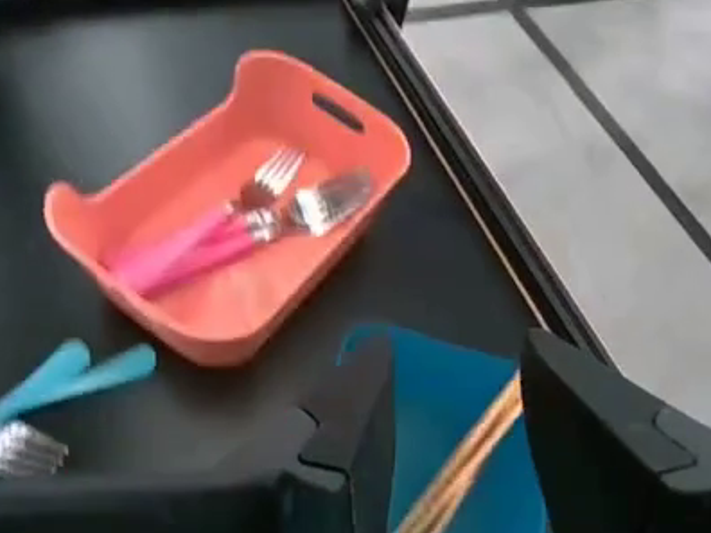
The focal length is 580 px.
From the lens, the spot at pixel (404,92) is about 54 cm away.
In this photo, of the spot at pixel (239,436) and the spot at pixel (541,45), the one closer to the camera is the spot at pixel (239,436).
The distance from the camera to the spot at pixel (464,424) is 39 cm.
Of the spot at pixel (311,469) and the spot at pixel (342,332), the more distant from the viewpoint is the spot at pixel (342,332).
The z-distance from the camera to the spot at pixel (697,250) is 167 cm.
